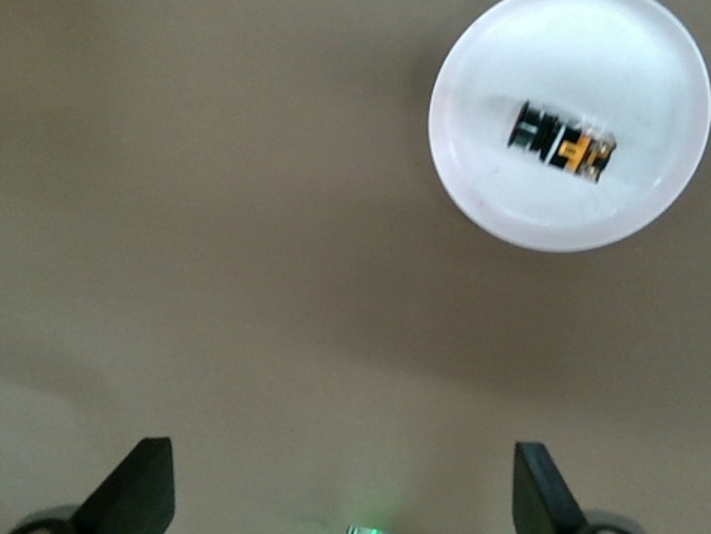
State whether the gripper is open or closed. The gripper is open, with its two fingers spread well apart.
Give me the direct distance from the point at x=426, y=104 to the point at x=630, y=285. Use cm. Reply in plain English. The distance separating the point at x=426, y=104 and the point at x=630, y=285 is roughly 20.9 cm.
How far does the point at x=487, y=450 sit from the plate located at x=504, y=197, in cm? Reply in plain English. The distance separating the plate located at x=504, y=197 and the point at x=487, y=450 is roughly 25.0 cm.
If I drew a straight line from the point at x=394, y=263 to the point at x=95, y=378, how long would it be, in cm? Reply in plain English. The point at x=394, y=263 and the point at x=95, y=378 sit about 37.3 cm from each other.
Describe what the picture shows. A round white plate holding a small black, orange and clear object sits on a plain brownish surface, with two dark gripper fingers at the bottom edge and a small greenish item partly visible between them.
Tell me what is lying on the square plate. The plate is round rather than square, and a small black and orange object lies on it.
